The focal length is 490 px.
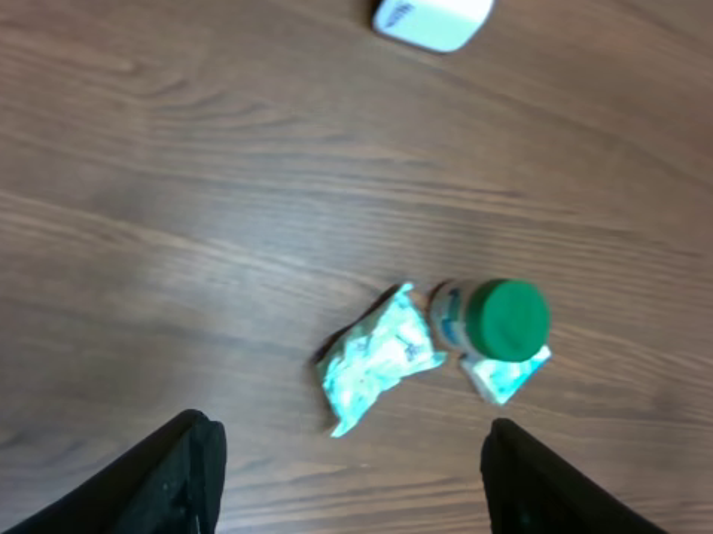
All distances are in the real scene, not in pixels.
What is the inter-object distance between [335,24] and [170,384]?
33.6cm

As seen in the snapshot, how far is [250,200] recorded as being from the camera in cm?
39.5

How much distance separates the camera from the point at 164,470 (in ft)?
0.239

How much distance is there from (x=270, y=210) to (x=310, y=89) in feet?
0.367

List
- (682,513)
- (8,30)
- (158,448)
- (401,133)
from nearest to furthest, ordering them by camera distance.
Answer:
(158,448) < (8,30) < (401,133) < (682,513)

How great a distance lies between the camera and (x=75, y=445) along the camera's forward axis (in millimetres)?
344

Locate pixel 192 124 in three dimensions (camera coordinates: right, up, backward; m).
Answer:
(-0.130, 0.113, -0.381)

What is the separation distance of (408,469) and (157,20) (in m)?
0.433

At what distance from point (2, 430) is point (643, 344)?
0.610 meters

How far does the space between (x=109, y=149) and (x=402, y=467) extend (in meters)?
0.361

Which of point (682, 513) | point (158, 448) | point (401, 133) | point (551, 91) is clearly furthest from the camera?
point (682, 513)

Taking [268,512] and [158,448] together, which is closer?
[158,448]

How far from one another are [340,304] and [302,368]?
0.063m

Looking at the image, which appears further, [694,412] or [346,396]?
[694,412]

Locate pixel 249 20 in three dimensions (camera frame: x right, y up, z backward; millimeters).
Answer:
(-90, 206, -400)

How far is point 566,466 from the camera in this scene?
0.071 metres

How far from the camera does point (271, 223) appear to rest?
40.0 centimetres

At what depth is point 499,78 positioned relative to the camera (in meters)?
0.488

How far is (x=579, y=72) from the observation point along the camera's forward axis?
0.526 metres

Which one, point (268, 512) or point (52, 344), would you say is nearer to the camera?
point (52, 344)

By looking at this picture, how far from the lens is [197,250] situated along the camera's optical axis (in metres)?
0.379

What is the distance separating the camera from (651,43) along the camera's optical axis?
56.6cm

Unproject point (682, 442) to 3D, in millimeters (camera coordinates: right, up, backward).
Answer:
(378, -204, -561)
